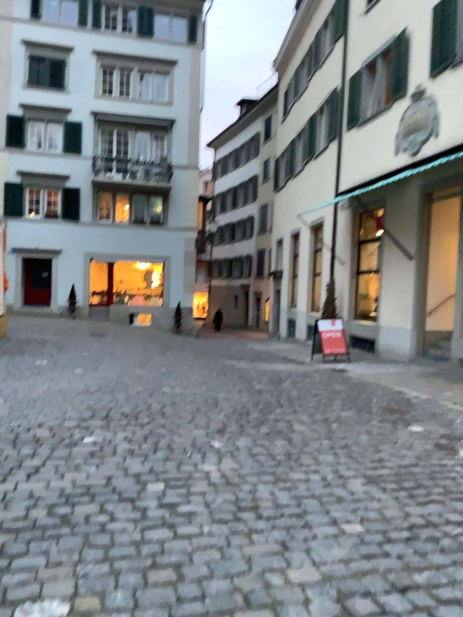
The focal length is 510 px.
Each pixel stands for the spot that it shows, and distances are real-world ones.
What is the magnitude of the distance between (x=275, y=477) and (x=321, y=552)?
3.81 ft

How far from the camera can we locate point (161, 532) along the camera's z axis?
2.79 meters

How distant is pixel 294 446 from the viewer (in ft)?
15.5

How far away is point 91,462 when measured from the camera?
385 cm

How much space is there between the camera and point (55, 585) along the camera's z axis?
223cm

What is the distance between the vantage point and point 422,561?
2.63m

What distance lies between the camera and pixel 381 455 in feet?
14.9

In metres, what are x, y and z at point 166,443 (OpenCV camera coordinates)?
(-0.56, 1.25, 4.48)

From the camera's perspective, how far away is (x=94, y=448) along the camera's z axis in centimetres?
420

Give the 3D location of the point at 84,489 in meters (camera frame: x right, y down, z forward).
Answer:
(-0.95, 1.23, 3.33)

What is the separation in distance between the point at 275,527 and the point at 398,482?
1.35 metres

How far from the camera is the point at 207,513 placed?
3076mm

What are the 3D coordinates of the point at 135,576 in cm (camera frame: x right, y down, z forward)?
(-44, 126, 235)

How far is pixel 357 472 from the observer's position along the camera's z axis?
13.3 feet
